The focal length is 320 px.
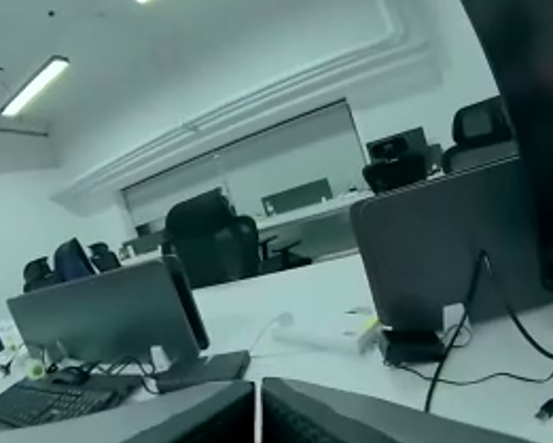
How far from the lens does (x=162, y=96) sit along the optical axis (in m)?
3.55

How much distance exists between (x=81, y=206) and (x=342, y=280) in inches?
190.47

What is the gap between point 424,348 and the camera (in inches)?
16.90

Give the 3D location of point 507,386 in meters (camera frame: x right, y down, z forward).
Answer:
(0.289, 0.205, 0.324)

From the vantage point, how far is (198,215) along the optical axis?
4.546 feet

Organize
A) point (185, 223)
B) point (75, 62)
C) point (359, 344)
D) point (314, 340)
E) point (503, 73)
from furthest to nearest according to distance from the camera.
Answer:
1. point (75, 62)
2. point (185, 223)
3. point (314, 340)
4. point (359, 344)
5. point (503, 73)

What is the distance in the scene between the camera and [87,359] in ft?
2.60

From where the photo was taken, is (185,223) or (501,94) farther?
(185,223)

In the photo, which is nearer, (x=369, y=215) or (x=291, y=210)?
(x=369, y=215)

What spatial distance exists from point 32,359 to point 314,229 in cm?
285.5

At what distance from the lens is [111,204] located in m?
4.39

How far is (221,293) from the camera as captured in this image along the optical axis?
46.43 inches

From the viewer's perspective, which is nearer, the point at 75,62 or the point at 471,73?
the point at 471,73

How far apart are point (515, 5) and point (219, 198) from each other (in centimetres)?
118.7

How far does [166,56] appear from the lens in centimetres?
340.1

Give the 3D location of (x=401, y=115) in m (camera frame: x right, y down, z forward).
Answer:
(1.294, -1.092, 3.098)

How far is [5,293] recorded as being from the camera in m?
3.05

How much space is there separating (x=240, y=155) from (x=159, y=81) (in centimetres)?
133.5

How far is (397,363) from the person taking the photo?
1.506 feet

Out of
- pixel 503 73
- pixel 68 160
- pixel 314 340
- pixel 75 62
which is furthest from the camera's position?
pixel 68 160

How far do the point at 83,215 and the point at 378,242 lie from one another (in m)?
5.08

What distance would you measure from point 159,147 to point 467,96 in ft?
10.69

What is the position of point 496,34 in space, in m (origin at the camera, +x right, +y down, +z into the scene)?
(0.249, -0.209, 0.290)
